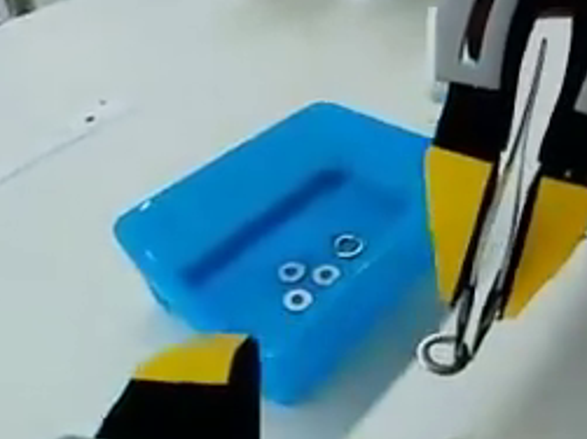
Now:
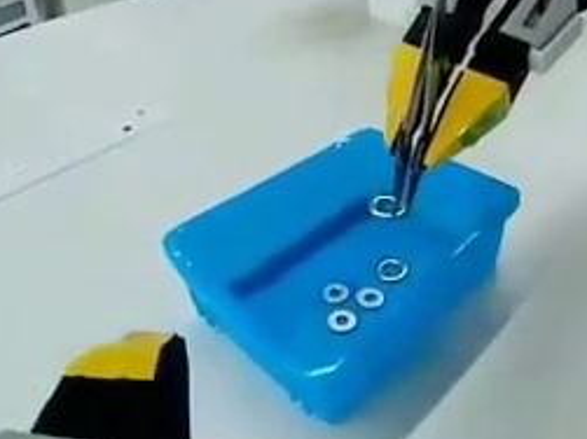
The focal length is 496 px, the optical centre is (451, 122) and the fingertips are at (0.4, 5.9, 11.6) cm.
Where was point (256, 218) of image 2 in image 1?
[209, 199]
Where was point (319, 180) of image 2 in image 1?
[274, 157]
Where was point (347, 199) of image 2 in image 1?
[302, 175]
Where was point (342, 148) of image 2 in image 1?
[296, 122]
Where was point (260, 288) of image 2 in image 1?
[214, 271]
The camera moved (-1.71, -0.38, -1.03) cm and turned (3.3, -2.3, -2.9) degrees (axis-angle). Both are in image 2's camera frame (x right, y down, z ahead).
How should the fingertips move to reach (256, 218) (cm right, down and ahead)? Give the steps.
Same point in image 1: (209, 199)
Lens distortion: too large to triangulate
Depth by eye: about 26.6 cm
Right of the camera: about -11.2 cm
Down from the camera: about 5.5 cm
From the fingertips = (right, down, depth) - fingertips = (-11.2, 5.5, 26.6) - (0.4, 5.9, 11.6) = (-11.6, -0.4, 15.0) cm
Between the fingers? no
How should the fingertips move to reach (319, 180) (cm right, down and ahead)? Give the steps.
Same point in image 1: (274, 157)
Lens distortion: too large to triangulate
Depth by eye: about 30.5 cm
Right of the camera: about -8.3 cm
Down from the camera: about 3.7 cm
From the fingertips = (right, down, depth) - fingertips = (-8.3, 3.7, 30.5) - (0.4, 5.9, 11.6) = (-8.7, -2.2, 18.9) cm
Between the fingers? no
